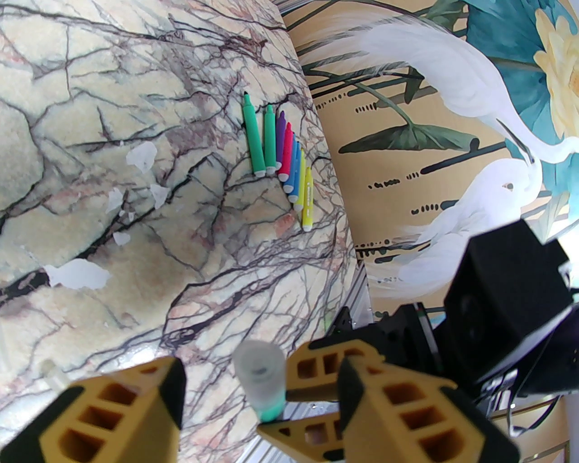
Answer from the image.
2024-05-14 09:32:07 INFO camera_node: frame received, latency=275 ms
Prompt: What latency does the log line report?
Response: The log line reports a latency of 275 ms.

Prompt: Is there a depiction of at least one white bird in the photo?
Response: Yes, there is.

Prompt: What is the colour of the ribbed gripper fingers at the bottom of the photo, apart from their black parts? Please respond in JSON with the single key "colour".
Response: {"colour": "tan"}

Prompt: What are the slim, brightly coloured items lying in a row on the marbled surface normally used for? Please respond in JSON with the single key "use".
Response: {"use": "drawing or colouring"}

